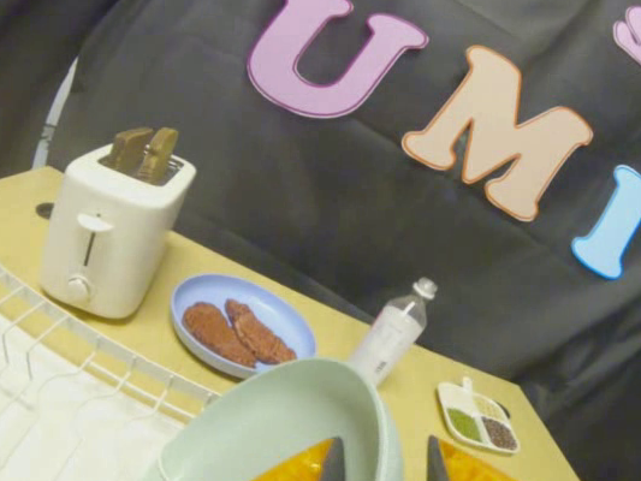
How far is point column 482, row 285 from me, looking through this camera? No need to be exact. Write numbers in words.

Eighty-three centimetres

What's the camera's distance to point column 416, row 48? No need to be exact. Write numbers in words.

Seventy-three centimetres

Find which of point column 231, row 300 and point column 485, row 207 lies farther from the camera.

Point column 485, row 207

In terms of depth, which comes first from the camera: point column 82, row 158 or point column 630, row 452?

Point column 82, row 158

